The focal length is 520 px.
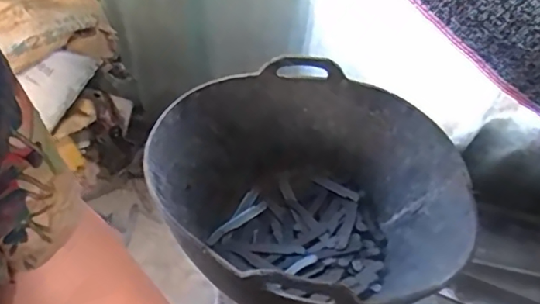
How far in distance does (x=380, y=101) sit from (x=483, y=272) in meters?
0.671

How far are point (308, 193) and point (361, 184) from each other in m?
0.088

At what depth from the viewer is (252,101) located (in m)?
0.849

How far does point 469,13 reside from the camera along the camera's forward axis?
81.7 cm

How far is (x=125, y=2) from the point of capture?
116.0cm

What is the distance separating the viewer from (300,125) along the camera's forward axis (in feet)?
2.893

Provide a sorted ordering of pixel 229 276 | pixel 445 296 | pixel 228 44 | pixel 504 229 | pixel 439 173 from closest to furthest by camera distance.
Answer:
pixel 229 276
pixel 439 173
pixel 228 44
pixel 445 296
pixel 504 229

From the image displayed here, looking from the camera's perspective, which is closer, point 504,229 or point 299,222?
point 299,222

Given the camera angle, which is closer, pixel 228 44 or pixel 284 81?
pixel 284 81

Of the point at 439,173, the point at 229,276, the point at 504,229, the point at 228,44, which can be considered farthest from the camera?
the point at 504,229

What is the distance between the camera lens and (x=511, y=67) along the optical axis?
0.903m

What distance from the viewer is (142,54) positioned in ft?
4.139

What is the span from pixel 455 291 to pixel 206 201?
27.02 inches

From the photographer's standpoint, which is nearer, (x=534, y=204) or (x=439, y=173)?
(x=439, y=173)

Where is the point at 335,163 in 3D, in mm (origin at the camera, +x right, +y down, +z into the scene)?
(110, 18, 885)

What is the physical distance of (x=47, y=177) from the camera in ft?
0.991

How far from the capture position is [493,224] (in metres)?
1.351

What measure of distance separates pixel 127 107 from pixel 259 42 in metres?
0.488

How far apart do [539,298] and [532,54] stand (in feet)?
2.038

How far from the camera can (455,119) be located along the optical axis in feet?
3.881

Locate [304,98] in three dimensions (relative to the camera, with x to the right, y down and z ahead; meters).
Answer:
(0.056, -0.087, 0.855)

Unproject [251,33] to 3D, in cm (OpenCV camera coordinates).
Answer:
(-3.8, -24.0, 105.3)

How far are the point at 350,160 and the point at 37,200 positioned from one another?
2.073 ft
